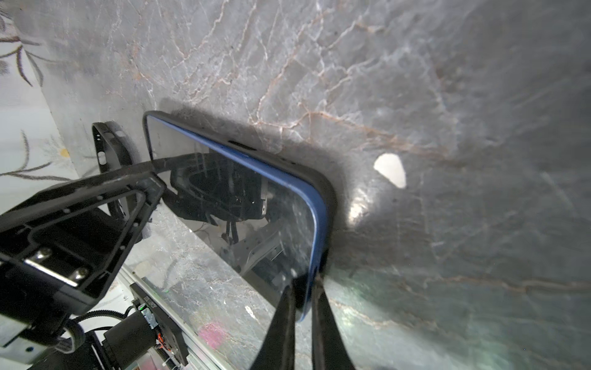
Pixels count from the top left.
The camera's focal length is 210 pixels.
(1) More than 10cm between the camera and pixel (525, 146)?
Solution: No
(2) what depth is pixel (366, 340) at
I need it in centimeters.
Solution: Around 10.2cm
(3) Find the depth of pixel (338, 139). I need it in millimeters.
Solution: Around 79mm
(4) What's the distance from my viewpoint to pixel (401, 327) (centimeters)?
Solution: Around 8.8cm
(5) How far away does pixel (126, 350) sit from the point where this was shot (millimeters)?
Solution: Around 324mm
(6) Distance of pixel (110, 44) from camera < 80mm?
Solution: No
